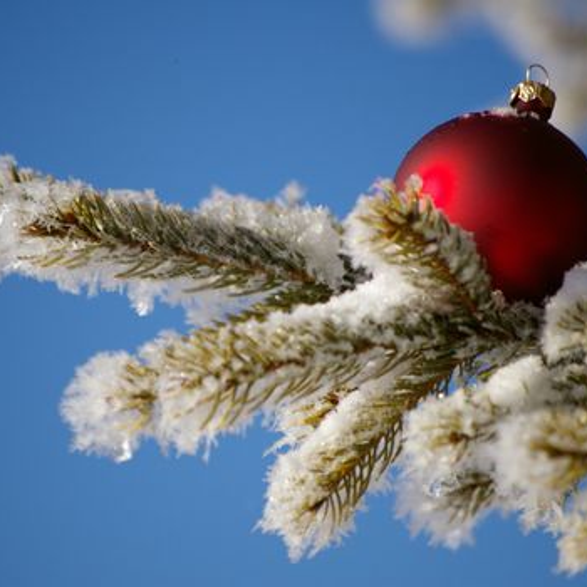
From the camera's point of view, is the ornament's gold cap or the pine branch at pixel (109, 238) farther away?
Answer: ornament's gold cap
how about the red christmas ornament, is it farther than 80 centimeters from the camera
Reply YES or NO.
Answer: NO
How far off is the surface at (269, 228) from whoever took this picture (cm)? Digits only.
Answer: 33
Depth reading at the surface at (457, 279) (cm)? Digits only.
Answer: 28
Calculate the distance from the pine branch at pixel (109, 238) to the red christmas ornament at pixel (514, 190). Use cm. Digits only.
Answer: 11
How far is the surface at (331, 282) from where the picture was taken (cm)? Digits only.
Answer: 33
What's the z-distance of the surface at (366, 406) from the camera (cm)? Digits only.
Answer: 31
